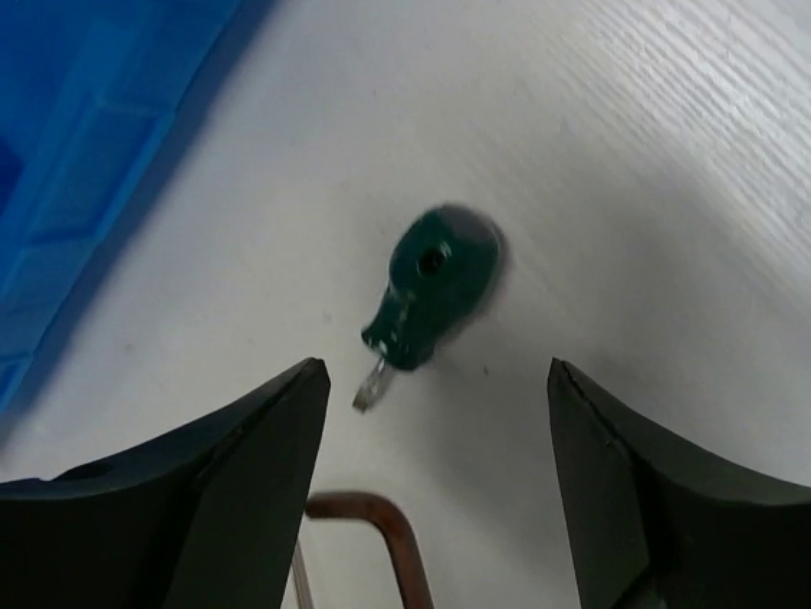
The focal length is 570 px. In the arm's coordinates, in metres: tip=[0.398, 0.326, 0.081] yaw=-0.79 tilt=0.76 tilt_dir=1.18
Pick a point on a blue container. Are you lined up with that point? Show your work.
Blue container: at (107, 36)
Spot straight below the gripper: (503, 324)
Offset right in the picture ≈ -0.111 m
Offset up in the picture ≈ 0.094 m
Picture right, in the arm's axes = (cos(yaw), sin(yaw)) = (cos(-0.79), sin(-0.79)) = (0.704, -0.710)
Picture up, in the arm's axes = (-sin(yaw), cos(yaw)) = (0.710, 0.704)
Move = offset right × picture right + offset up × picture up = -0.111 × (0.704, -0.710) + 0.094 × (0.710, 0.704) = (-0.011, 0.145) m
Target = tip + move = (0.398, 0.326) + (-0.011, 0.145) = (0.387, 0.471) m
Length of the move = √((-0.011)² + 0.145²) = 0.145 m
Lined up (within 0.02 m)? 0.145 ≥ 0.02, so no
